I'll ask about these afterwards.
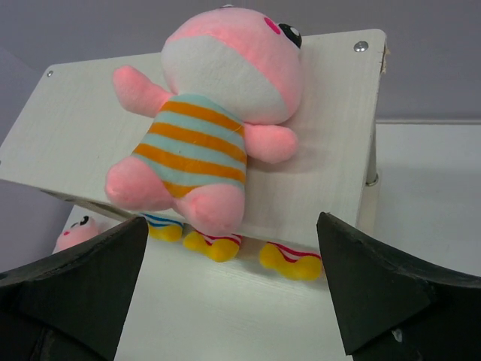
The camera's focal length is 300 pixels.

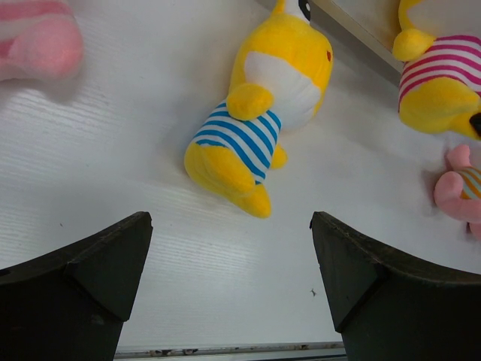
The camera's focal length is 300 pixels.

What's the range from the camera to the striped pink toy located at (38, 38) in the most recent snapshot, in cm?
16.9 cm
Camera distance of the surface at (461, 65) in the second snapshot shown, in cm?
26.4 cm
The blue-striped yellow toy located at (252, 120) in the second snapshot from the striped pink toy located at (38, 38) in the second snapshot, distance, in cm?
15.0 cm
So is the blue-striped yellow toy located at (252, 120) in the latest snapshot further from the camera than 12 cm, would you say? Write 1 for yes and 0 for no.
1
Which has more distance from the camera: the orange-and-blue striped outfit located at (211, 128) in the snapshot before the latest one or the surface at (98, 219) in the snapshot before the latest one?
The surface at (98, 219) in the snapshot before the latest one
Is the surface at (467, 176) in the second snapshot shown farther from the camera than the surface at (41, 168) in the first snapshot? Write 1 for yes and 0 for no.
1
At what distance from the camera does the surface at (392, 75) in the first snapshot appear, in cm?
48.2 cm
